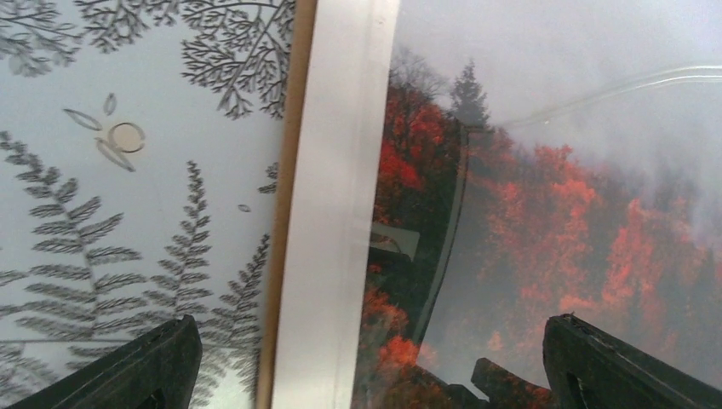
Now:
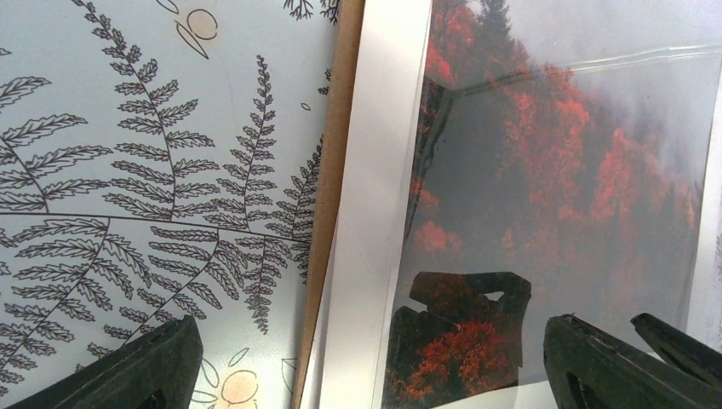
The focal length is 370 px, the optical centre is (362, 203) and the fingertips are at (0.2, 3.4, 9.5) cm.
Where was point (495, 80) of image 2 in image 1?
[472, 174]
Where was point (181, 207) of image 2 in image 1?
[103, 324]
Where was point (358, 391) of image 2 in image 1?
out of view
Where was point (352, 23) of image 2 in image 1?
[293, 126]
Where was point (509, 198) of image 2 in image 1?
[495, 297]
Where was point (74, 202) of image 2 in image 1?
out of view
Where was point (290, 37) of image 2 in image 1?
[226, 139]
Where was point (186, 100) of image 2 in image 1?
[110, 216]
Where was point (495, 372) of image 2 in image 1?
out of view
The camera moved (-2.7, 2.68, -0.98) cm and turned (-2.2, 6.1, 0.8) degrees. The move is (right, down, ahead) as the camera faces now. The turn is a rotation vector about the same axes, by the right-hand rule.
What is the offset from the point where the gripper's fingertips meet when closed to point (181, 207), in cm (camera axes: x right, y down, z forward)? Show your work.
Same point in image 1: (103, 324)
Lens distortion: small
Without the rotation = (103, 324) rotated by (2.2, -6.1, -0.8) degrees = (45, 322)
Parallax in x = 45 − 181 = -136 px
Pixels from centre = 45 − 362 = -317 px
Depth = (focal length × move right − pixels from centre × move ahead) ÷ parallax = (370 × (-2.7) − (-317) × (-0.98)) ÷ (-136) = (-999 − 310.66) ÷ (-136) = -1309.66 ÷ (-136) = 9.6 cm
Right of the camera = (x − centre x) × depth ÷ focal length = (181 − 362) × 9.6 ÷ 370 = -4.7 cm
Down from the camera = (y − centre y) × depth ÷ focal length = (207 − 203) × 9.6 ÷ 370 = 0.1 cm
Offset = (right, down, depth) − fingertips = (-4.7, 0.1, 9.6) − (0.2, 3.4, 9.5) = (-4.9, -3.3, 0.1) cm
Would the fingertips close on that exact spot? no
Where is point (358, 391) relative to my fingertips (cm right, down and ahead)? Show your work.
Same point in image 1: out of view, so can't triangulate
Depth ≈ 12.4 cm
Right of the camera = (x − centre x) × depth ÷ focal length = (358 − 362) × 12.4 ÷ 370 = -0.1 cm
Down from the camera = (y − centre y) × depth ÷ focal length = (391 − 203) × 12.4 ÷ 370 = 6.3 cm
Offset = (right, down, depth) − fingertips = (-0.1, 6.3, 12.4) − (0.2, 3.4, 9.5) = (-0.3, 2.9, 2.9) cm
Would the fingertips close on that exact spot? no
